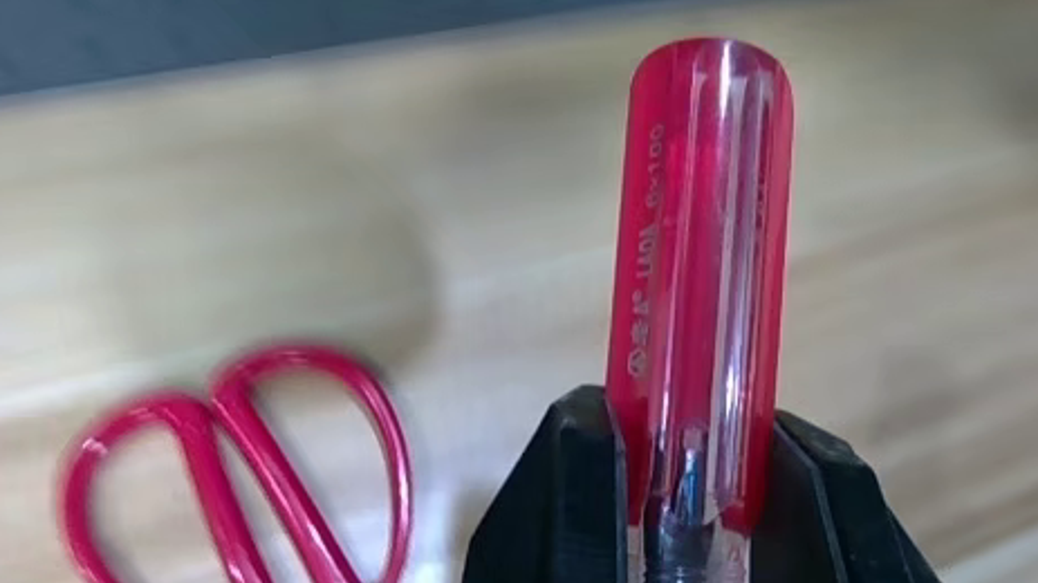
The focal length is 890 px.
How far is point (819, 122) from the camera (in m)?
0.361
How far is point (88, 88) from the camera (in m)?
0.268
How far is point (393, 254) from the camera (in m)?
0.303
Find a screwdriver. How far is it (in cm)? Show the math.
Location: (716, 339)
Opposite edges: (607, 357), (777, 371)
Size in pixels = √((777 − 607)² + (371 − 357)²) = 171 px
True size ≈ 2.4 cm
Depth = focal length × true size / size in pixels = 890 × 2.4 / 171 = 12.5 cm
